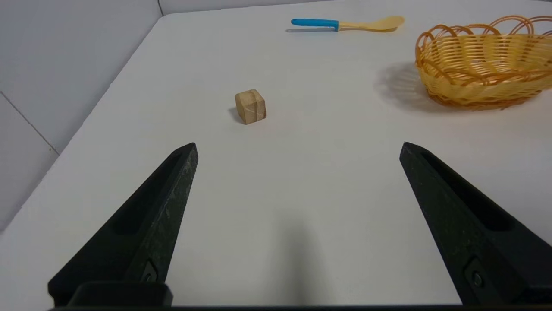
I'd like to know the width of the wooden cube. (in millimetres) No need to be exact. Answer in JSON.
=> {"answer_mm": 31}
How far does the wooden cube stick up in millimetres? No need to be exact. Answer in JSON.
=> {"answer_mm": 28}
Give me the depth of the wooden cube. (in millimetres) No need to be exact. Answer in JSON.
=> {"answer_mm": 293}
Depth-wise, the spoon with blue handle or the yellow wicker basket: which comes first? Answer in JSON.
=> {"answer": "yellow wicker basket"}
